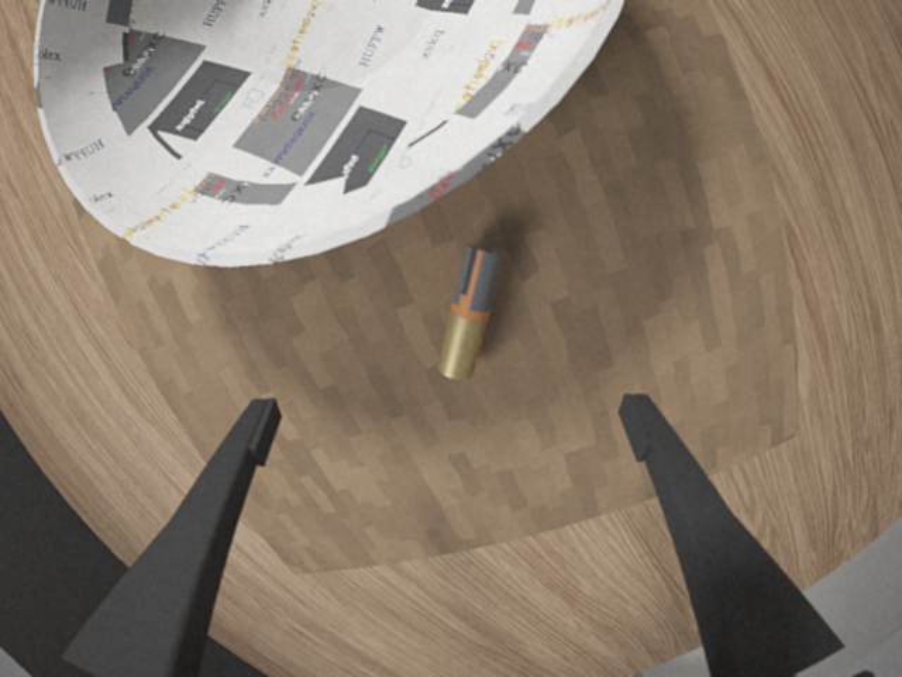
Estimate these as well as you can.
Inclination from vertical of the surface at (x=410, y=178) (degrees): 28°
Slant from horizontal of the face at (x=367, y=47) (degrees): 0°
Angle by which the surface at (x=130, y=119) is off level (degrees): 50°
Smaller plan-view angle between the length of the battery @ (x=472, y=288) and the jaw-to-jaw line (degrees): 77°
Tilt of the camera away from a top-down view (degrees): 22°
